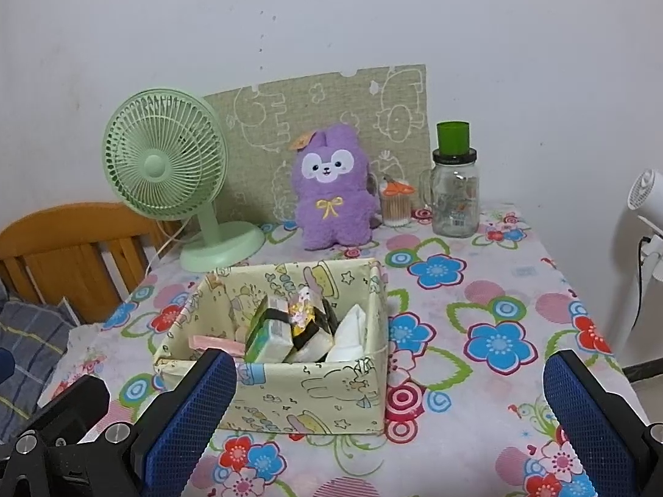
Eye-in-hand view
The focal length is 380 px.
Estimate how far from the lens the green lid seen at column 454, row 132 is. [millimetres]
551 millimetres
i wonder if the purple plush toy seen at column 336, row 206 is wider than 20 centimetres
nope
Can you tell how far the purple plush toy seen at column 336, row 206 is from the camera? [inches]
24.0 inches
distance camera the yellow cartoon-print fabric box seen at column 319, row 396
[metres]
0.276 metres
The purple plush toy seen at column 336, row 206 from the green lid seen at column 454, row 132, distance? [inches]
8.8 inches
